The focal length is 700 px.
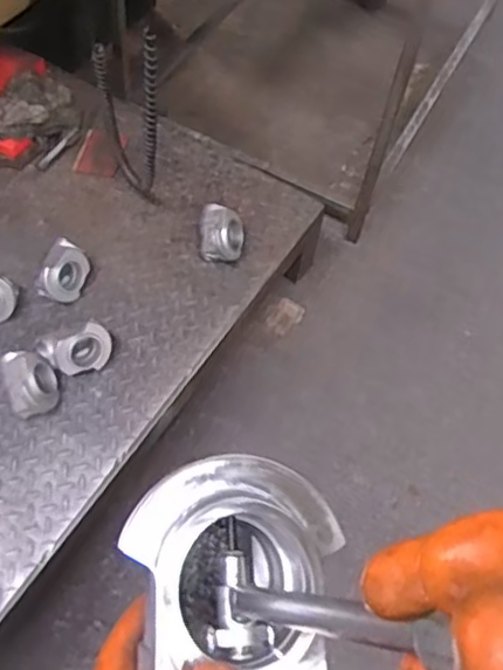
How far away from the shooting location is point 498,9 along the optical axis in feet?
7.663

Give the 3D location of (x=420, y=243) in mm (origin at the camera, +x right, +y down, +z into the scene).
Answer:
(431, -237, 1802)

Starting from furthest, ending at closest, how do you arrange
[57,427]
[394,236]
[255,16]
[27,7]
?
[255,16] → [394,236] → [27,7] → [57,427]

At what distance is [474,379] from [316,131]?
0.769 meters

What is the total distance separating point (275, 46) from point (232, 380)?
1.032 meters

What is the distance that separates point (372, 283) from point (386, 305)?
0.214 ft

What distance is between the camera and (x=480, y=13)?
7.431ft

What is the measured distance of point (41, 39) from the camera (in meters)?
1.586

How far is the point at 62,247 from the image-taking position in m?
1.435

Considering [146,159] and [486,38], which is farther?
[486,38]

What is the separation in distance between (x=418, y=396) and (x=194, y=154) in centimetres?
81.1

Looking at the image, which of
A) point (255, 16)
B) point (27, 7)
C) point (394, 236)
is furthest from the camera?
point (255, 16)

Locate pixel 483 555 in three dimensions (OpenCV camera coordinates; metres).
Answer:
(0.054, 0.051, 0.177)

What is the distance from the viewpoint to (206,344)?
1459 millimetres

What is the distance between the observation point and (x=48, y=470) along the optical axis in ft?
4.488

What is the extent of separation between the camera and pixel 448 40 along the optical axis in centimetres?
218.9

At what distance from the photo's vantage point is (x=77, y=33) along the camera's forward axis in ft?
5.201

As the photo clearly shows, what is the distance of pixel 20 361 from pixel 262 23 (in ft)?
4.473

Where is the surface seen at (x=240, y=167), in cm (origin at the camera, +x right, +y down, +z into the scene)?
(-2.5, -39.1, 160.4)

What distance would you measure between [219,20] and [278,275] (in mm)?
968

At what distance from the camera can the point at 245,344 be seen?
1742 millimetres

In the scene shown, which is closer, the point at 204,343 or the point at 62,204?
the point at 204,343
